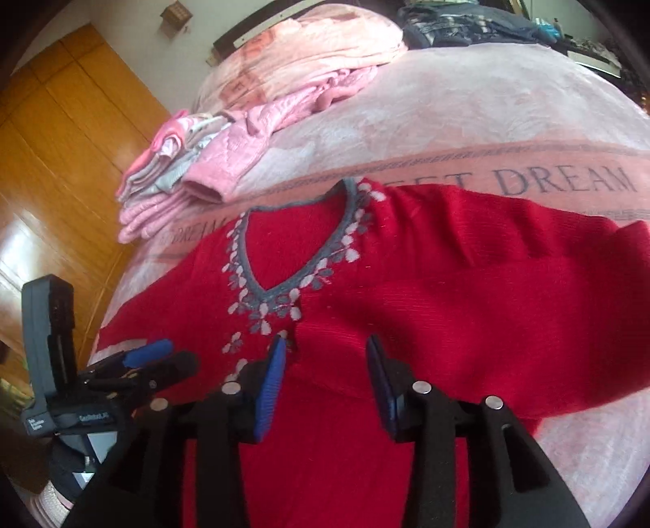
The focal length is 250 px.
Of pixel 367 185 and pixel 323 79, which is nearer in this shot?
pixel 367 185

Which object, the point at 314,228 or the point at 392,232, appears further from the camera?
the point at 314,228

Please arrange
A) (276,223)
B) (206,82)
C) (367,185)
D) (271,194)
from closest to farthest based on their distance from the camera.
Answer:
(367,185), (276,223), (271,194), (206,82)

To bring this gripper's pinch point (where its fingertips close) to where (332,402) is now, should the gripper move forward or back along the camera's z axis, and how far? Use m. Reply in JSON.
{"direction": "forward", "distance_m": 0.031}

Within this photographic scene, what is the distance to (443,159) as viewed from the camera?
9.56 inches

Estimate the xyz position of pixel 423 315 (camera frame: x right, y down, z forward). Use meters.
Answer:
(0.066, 0.026, 0.157)

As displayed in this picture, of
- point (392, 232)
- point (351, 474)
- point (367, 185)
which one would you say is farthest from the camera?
point (367, 185)

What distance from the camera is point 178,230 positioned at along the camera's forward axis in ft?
1.652

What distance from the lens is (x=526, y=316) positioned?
0.119 meters

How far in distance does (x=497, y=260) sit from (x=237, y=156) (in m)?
0.480

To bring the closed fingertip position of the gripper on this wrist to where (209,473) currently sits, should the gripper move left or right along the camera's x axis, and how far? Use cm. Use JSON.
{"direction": "left", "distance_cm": 2.9}

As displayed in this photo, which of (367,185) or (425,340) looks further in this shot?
(367,185)

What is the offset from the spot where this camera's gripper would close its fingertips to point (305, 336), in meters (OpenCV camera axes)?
(-0.017, 0.010, 0.063)

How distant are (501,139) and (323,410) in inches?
13.68

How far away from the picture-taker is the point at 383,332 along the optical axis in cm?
16.8

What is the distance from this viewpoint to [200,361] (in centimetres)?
24.0

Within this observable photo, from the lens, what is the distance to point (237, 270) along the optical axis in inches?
11.33

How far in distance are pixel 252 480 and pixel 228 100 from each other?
88.1 cm

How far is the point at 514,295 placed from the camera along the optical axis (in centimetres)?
12.8

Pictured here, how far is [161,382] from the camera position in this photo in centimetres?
12.2

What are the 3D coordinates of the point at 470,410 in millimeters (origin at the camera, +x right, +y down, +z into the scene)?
(53, 49, 70)

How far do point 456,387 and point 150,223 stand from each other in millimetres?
765

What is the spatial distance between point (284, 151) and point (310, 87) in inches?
12.14

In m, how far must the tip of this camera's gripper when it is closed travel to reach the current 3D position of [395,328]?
0.057

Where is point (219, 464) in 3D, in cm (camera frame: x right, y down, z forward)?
(-2.7, 4.7, 4.5)

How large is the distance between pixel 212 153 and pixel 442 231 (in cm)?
46.2

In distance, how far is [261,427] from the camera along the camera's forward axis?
2.77 inches
